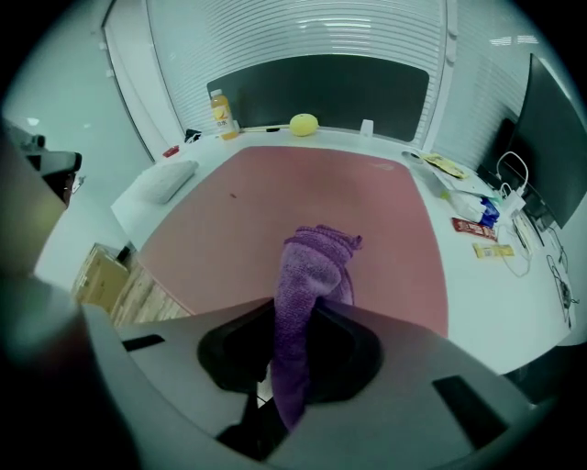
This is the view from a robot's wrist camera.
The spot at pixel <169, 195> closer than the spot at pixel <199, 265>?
no
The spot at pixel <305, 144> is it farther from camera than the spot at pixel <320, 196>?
yes
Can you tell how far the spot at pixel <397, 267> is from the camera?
about 5.1 in
